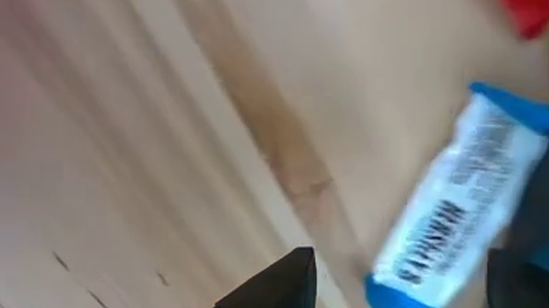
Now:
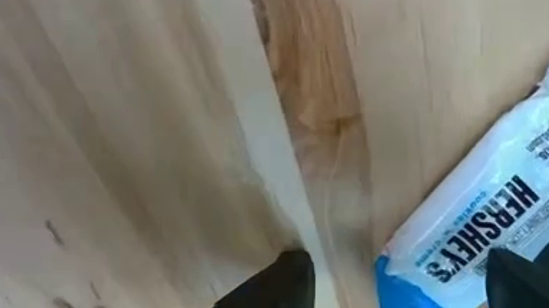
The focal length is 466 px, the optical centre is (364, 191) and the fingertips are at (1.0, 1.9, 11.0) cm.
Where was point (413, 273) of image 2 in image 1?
[393, 280]
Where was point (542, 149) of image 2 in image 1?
[460, 179]
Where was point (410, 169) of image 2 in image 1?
[375, 208]
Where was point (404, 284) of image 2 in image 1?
[390, 289]
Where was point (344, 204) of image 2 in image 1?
[336, 239]
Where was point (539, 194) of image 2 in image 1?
[467, 210]
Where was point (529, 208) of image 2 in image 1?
[462, 221]
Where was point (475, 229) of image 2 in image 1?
[428, 242]
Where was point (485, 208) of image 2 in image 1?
[431, 226]
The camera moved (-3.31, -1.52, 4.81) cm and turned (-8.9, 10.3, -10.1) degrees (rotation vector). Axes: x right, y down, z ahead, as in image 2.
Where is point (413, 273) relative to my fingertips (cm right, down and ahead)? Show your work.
In image 1: (393, 280)
Lens distortion: small
Without the rotation = (393, 280) rotated by (8.9, -10.3, 10.1) degrees = (300, 203)
Parallax in x = 300 - 413 = -113 px
Pixels from centre = 300 - 364 = -64 px
Depth = (focal length * move right - pixels from centre * move ahead) / parallax = (466 * (-3.31) - (-64) * 4.81) / (-113) = (-1542.46 - (-307.84)) / (-113) = -1234.62 / (-113) = 10.9 cm
Right of the camera = (x - centre x) * depth / focal length = (413 - 364) * 10.9 / 466 = 1.1 cm
Down from the camera = (y - centre y) * depth / focal length = (273 - 191) * 10.9 / 466 = 1.9 cm
Offset = (right, down, depth) - fingertips = (1.1, 1.9, 10.9) - (1.0, 1.9, 11.0) = (0.1, 0.0, -0.1) cm
Between the fingers? yes
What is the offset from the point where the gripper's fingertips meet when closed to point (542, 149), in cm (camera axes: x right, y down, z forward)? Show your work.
In image 1: (460, 179)
Lens distortion: small
Without the rotation = (460, 179) rotated by (8.9, -10.3, 10.1) degrees = (383, 117)
Parallax in x = 383 - 542 = -159 px
Pixels from centre = 383 - 364 = 19 px
Depth = (focal length * move right - pixels from centre * move ahead) / parallax = (466 * (-3.31) - 19 * 4.81) / (-159) = (-1542.46 - 91.39) / (-159) = -1633.85 / (-159) = 10.3 cm
Right of the camera = (x - centre x) * depth / focal length = (542 - 364) * 10.3 / 466 = 3.9 cm
Down from the camera = (y - centre y) * depth / focal length = (149 - 191) * 10.3 / 466 = -0.9 cm
Offset = (right, down, depth) - fingertips = (3.9, -0.9, 10.3) - (1.0, 1.9, 11.0) = (2.9, -2.8, -0.7) cm
Between the fingers? no
